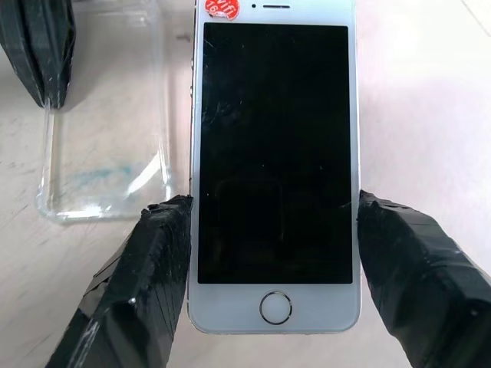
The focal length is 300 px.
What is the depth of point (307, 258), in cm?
9.2
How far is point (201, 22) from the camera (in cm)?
9.9
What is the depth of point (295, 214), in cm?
9.3
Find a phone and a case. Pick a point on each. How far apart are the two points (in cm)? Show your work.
Phone: at (275, 154), depth ≈ 9.6 cm
Case: at (107, 146), depth ≈ 15.0 cm
Gap across the image ≈ 7.8 cm
Depth gap = 15.0 - 9.6 = 5.4 cm
Distance = sqrt(gap across the image^2 + depth gap^2) = sqrt(7.8^2 + 5.4^2) = 9.5 cm
